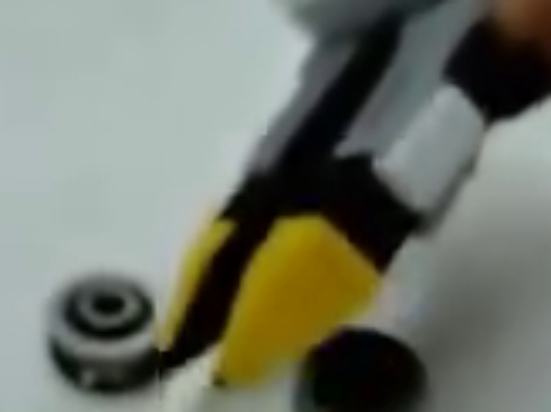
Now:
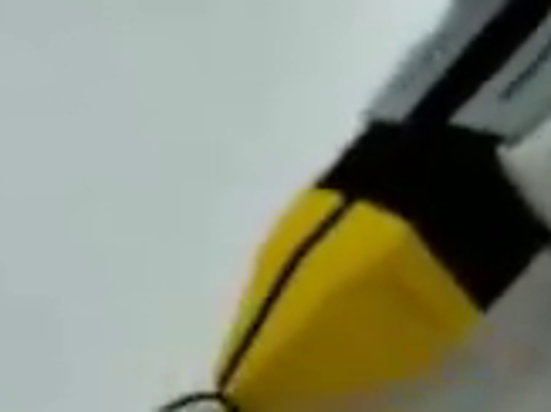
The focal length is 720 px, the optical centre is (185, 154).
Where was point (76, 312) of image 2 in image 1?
[47, 228]
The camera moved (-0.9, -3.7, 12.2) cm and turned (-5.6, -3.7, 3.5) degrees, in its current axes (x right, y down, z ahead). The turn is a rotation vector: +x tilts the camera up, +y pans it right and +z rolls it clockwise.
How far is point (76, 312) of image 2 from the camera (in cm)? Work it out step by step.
Match in image 1: (47, 228)
Lens distortion: small
With the camera's turn undone = (47, 228) rotated by (5.6, 3.7, -3.5) degrees = (98, 164)
Shift in y = 164 − 312 = -148 px
Pixels from centre = 164 − 154 = 10 px
Depth = (focal length × move down − pixels from centre × move ahead) / shift = (720 × (-3.7) − 10 × 12.2) / (-148) = (-2664 − 122) / (-148) = -2786 / (-148) = 18.8 cm
